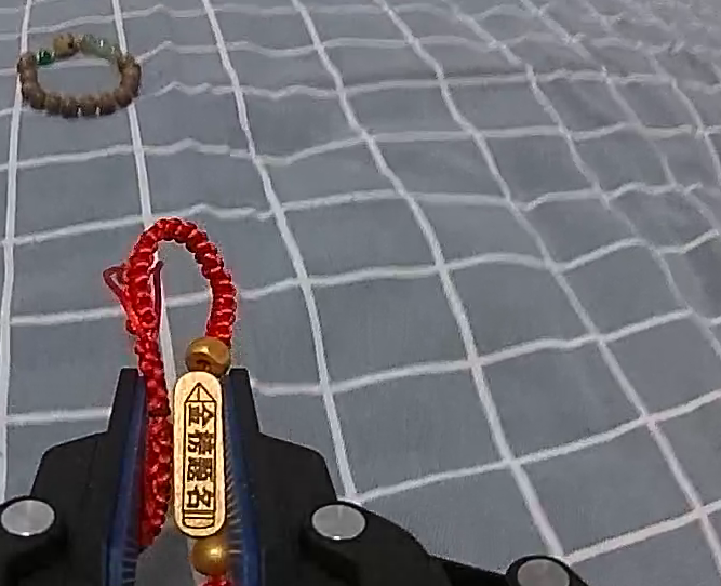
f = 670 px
Question: Okay, the spot at pixel 602,234 versus the spot at pixel 448,68: which one's closer to the camera?
Answer: the spot at pixel 602,234

Question: Which has more distance from the camera: the spot at pixel 522,65 or the spot at pixel 509,517?
Answer: the spot at pixel 522,65

Question: Depth to the spot at pixel 183,23, please.
Answer: about 12.0 inches

Question: depth of the spot at pixel 486,177
Answer: about 10.6 inches

Question: Depth reading at the spot at pixel 396,32?
Answer: about 12.9 inches

